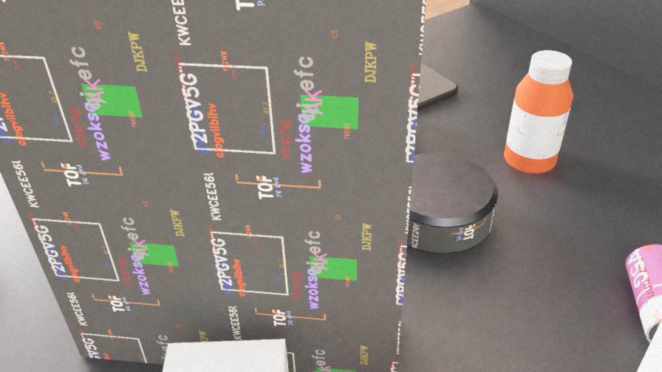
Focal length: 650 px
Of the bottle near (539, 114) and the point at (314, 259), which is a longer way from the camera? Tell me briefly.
The bottle near (539, 114).
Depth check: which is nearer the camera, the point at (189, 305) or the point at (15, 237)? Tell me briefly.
Looks like the point at (189, 305).
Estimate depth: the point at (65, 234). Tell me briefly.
About 33.9 cm from the camera.
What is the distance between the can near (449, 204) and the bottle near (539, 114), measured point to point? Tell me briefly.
Best guess: 11.4 cm.
